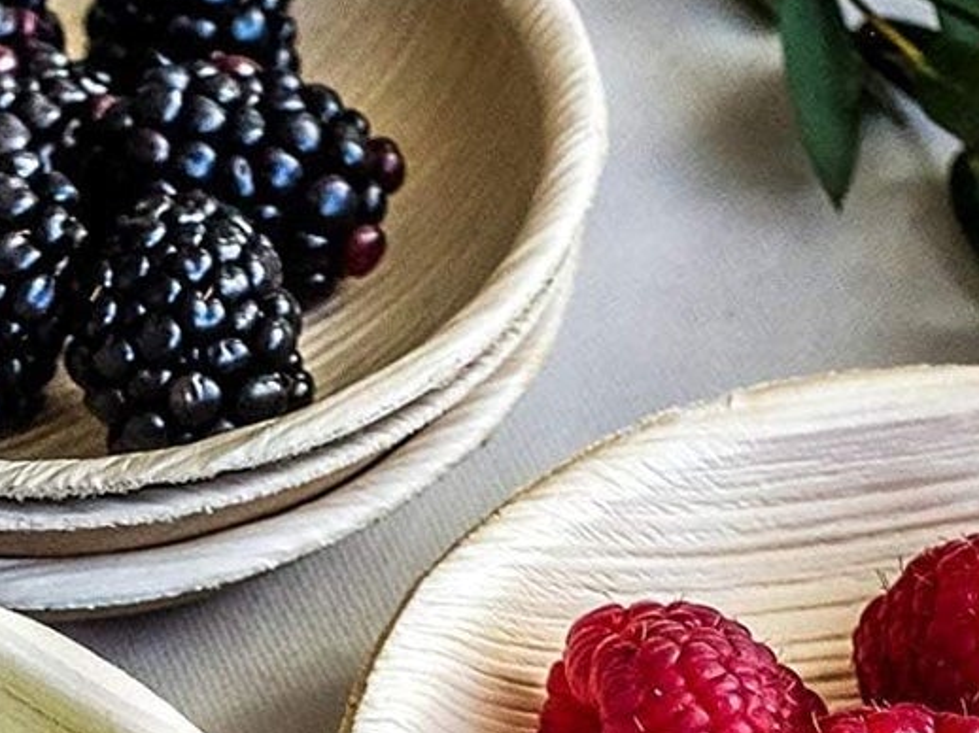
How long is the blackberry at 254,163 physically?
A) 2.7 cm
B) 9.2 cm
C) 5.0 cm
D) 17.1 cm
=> A)
